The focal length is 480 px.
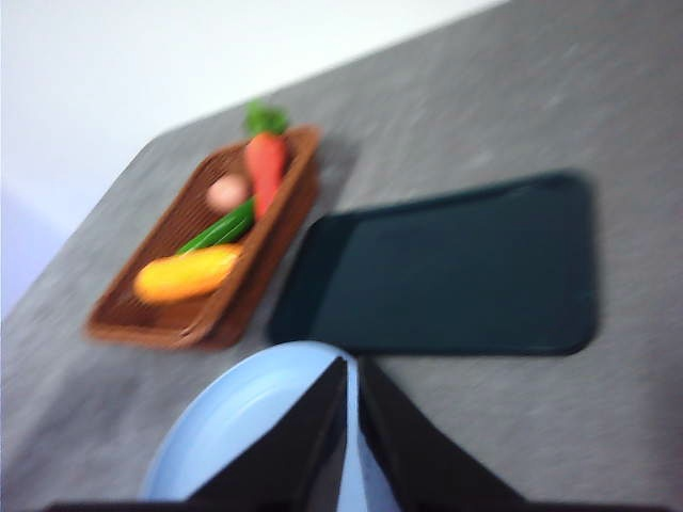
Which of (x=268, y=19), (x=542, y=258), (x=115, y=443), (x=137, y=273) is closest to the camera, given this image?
(x=542, y=258)

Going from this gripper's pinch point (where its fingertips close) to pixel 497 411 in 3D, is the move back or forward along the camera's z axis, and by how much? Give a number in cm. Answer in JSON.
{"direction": "forward", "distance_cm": 16.4}

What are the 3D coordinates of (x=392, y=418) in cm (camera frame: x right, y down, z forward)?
(0.8, 3.0, 8.7)

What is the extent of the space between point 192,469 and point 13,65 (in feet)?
3.394

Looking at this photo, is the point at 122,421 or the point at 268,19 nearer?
the point at 122,421

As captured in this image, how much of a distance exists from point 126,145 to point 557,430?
1112mm

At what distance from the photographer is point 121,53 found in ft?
3.020

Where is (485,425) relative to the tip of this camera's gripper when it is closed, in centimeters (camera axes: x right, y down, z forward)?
(7.9, 7.2, 16.3)

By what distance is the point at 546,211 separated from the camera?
366mm

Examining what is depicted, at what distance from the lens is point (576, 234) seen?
0.338 m

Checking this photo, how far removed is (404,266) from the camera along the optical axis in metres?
0.403

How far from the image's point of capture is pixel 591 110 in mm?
422

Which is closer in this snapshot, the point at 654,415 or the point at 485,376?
the point at 654,415

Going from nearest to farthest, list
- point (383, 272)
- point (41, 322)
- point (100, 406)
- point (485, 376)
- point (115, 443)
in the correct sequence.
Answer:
point (485, 376) → point (383, 272) → point (115, 443) → point (100, 406) → point (41, 322)

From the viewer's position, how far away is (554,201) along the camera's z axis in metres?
0.369

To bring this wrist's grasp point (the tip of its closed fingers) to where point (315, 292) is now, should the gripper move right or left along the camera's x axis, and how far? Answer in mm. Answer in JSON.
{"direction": "left", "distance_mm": 33}

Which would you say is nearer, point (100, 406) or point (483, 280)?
point (483, 280)

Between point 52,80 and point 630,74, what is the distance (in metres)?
1.070

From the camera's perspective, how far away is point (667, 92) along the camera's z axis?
39.3cm

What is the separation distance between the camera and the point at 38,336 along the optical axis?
2.217 ft

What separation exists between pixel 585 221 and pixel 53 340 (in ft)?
2.131

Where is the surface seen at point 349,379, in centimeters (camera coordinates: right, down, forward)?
(0.0, 8.4, 32.3)

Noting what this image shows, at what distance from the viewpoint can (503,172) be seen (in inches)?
16.76

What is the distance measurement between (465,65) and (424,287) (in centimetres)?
34.2

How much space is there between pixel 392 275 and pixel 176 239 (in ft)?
0.968

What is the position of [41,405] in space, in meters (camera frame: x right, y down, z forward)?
(-0.352, 0.173, 0.549)

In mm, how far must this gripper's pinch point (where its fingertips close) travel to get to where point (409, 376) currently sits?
222
